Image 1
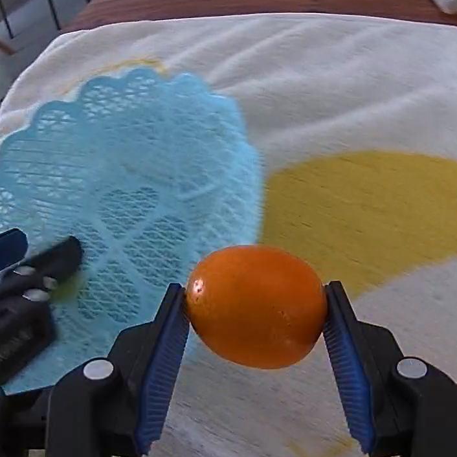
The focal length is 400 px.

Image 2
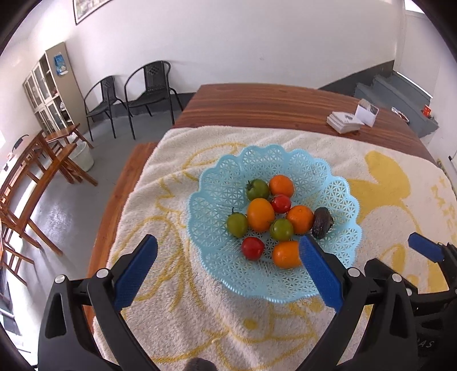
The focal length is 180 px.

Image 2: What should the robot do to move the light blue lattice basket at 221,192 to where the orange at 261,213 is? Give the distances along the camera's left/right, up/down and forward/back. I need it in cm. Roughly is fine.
right 5 / down 2 / back 4
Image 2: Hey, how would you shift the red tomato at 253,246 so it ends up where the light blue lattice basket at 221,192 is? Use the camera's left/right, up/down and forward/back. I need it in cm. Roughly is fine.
left 4 / up 6 / forward 5
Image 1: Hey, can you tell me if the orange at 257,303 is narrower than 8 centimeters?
Yes
